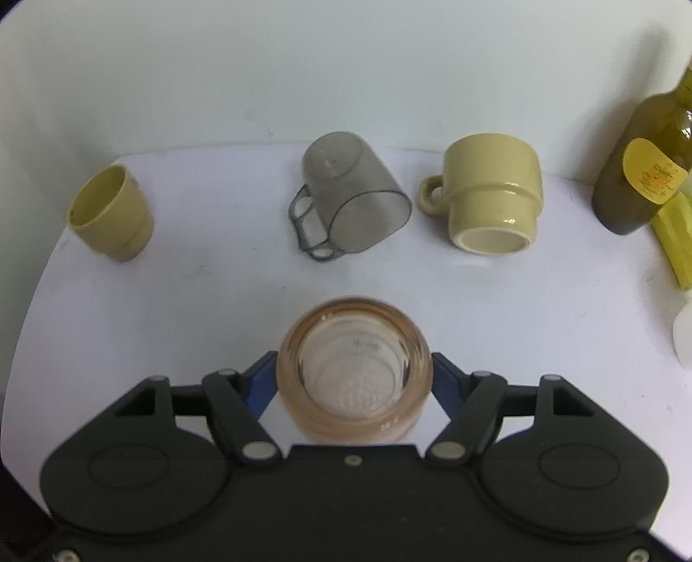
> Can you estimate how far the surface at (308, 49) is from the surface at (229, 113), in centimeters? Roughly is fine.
13
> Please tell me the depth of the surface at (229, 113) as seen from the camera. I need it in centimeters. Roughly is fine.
31
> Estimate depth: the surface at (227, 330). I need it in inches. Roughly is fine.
9
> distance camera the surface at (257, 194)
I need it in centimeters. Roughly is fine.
31
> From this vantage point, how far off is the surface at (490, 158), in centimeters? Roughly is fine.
20
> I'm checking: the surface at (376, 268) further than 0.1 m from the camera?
Yep
